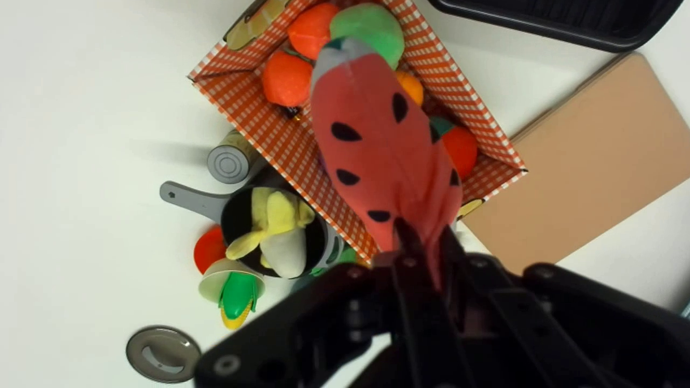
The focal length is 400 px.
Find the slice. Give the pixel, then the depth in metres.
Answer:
(366, 129), 0.150 metres

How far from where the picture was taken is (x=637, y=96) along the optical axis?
1.384 feet

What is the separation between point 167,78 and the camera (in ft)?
1.407

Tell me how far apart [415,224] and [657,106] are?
425 millimetres

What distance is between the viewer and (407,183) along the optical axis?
15.3 cm

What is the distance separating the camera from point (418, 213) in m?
0.154

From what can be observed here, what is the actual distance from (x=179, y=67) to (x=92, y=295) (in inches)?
13.91

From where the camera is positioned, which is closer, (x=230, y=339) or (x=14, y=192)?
(x=230, y=339)

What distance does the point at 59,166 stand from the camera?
473 mm

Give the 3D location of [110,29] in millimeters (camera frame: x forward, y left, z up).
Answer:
(409, 244, 171)

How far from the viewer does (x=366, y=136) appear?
5.94 inches

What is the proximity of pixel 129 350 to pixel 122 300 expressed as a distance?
0.092m

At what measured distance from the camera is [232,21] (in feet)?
1.329

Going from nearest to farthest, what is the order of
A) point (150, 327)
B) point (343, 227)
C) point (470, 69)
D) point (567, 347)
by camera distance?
1. point (567, 347)
2. point (343, 227)
3. point (470, 69)
4. point (150, 327)

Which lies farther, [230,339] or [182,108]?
[182,108]

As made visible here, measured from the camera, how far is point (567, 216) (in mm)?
483

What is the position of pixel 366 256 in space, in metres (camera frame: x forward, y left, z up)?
(0.399, -0.020, -0.062)

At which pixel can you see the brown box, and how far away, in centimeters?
[450, 73], 33.7 centimeters

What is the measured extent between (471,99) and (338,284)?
0.907 ft
